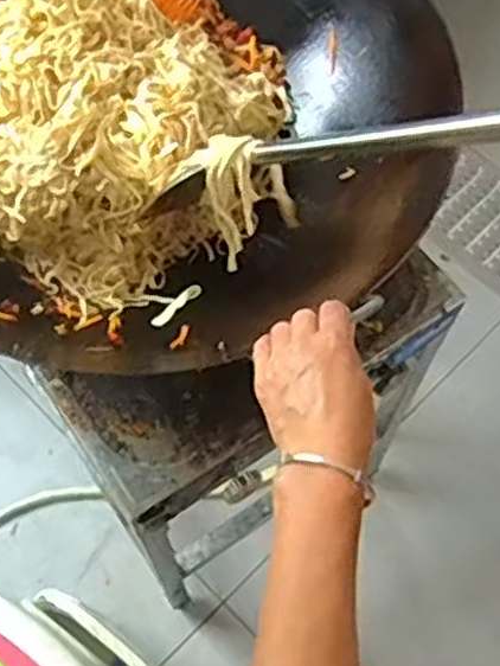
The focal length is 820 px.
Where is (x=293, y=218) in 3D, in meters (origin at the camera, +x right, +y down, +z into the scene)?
(0.040, -0.110, 0.794)

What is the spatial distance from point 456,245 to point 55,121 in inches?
44.29

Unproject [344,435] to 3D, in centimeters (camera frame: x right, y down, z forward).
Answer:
(5.8, 6.4, 51.2)

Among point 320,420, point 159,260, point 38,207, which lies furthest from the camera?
point 159,260

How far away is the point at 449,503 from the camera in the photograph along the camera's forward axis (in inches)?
58.56

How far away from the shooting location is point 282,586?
452 millimetres

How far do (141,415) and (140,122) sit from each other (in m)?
0.29

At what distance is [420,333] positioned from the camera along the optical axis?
2.986 ft

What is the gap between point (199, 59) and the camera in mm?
876

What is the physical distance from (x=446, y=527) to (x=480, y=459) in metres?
0.14

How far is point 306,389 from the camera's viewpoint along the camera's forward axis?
1.742ft

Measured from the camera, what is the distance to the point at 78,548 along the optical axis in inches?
55.65

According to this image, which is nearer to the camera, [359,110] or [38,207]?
[38,207]

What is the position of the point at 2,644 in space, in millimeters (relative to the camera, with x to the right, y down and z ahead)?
(-277, 348, 896)

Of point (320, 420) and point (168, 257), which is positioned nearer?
point (320, 420)

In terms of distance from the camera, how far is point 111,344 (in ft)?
2.46

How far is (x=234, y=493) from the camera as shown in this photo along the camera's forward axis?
2.761 feet

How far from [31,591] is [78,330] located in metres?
0.74

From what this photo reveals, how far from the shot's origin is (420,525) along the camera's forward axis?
1472 millimetres

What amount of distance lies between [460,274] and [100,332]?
1.12 metres

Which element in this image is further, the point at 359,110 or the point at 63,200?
the point at 359,110

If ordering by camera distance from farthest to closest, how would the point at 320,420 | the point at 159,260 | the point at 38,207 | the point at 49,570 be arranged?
1. the point at 49,570
2. the point at 159,260
3. the point at 38,207
4. the point at 320,420

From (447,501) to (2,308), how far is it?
989mm
